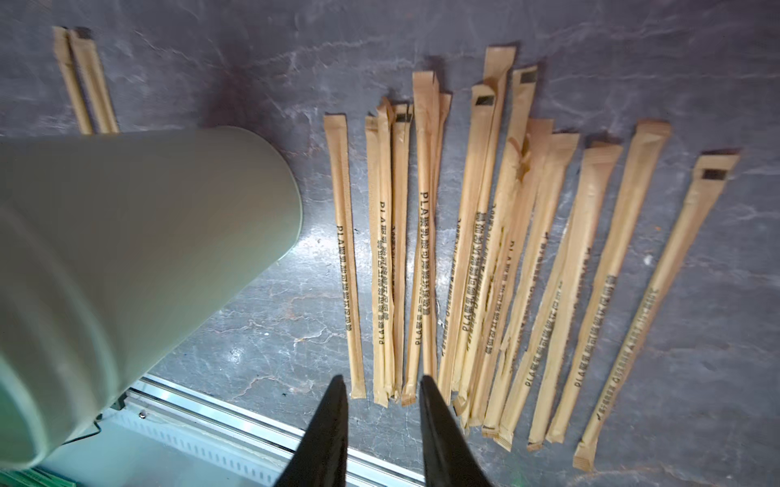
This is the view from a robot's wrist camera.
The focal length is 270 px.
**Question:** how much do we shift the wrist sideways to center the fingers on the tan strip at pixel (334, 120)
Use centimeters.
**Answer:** 3.5 cm left.

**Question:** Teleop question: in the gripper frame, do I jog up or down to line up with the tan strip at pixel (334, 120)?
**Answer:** Up.

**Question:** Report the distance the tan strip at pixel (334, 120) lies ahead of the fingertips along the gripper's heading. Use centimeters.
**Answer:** Approx. 13.4 cm.

